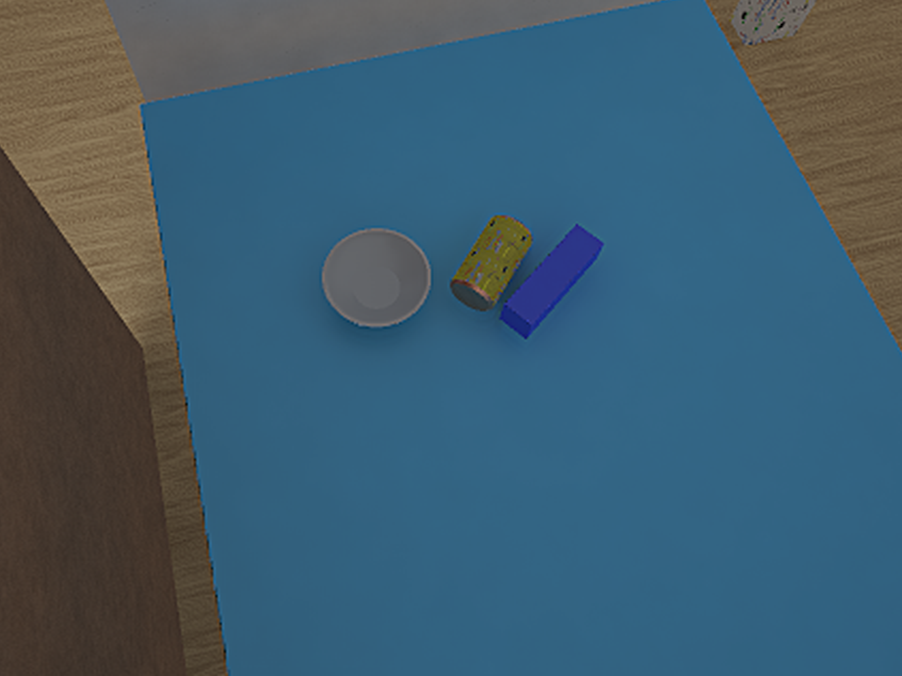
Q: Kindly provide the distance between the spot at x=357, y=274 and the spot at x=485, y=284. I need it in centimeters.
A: roughly 18.4 cm
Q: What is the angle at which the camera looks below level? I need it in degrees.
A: roughly 68 deg
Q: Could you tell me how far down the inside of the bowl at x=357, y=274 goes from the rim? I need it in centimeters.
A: roughly 3.5 cm
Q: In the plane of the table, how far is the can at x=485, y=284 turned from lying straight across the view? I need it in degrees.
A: roughly 61 deg
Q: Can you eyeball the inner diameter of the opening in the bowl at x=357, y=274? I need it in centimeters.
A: roughly 13.8 cm
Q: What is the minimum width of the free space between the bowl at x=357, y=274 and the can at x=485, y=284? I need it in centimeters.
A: roughly 2.6 cm
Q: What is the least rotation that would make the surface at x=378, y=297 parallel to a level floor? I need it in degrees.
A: roughly 2 deg
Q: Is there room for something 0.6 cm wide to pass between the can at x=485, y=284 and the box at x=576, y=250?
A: yes
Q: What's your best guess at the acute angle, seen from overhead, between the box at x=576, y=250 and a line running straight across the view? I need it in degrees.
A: roughly 50 deg
